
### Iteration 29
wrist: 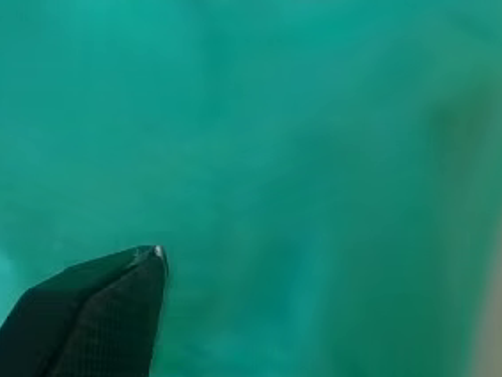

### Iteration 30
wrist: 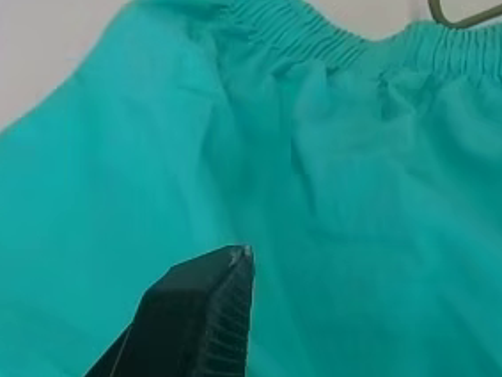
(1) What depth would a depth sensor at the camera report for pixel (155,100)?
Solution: 24.8 centimeters
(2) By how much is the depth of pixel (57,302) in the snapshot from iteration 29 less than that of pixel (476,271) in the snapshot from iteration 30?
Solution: 10.2 centimeters
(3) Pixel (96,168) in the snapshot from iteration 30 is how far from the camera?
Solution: 24.9 centimeters

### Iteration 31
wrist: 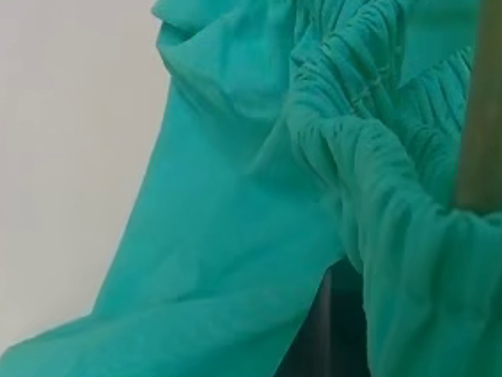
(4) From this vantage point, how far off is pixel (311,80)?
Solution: 8.1 centimeters

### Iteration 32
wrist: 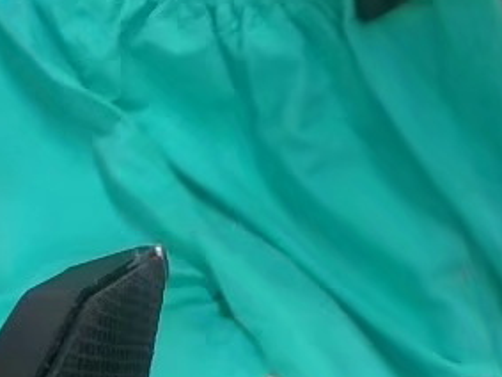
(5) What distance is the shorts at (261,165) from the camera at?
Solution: 38.7 centimeters
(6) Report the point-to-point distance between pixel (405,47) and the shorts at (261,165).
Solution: 10.0 centimeters
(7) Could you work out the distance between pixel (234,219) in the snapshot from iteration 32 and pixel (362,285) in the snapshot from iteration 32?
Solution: 7.8 centimeters
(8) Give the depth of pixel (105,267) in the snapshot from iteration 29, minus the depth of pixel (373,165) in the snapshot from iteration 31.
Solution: 2.6 centimeters
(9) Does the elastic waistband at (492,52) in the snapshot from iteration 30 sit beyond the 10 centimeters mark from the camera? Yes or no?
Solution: Yes
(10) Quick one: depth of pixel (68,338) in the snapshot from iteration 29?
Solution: 7.3 centimeters
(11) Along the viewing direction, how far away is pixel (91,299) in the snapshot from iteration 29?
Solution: 8.0 centimeters
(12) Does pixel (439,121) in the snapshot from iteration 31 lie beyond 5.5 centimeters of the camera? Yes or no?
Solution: Yes
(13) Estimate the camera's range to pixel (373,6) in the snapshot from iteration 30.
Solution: 30.9 centimeters
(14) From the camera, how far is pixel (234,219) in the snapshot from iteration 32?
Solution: 38.3 centimeters
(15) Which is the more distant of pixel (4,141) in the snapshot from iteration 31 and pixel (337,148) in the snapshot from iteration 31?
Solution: Pixel (4,141) in the snapshot from iteration 31
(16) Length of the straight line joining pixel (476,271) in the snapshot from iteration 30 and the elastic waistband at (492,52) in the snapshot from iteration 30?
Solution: 9.8 centimeters
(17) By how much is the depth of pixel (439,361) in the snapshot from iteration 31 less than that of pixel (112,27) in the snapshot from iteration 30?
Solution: 22.1 centimeters
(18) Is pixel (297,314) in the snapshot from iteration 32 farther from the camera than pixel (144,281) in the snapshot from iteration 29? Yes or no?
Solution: Yes
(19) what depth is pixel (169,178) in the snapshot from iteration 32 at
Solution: 37.8 centimeters
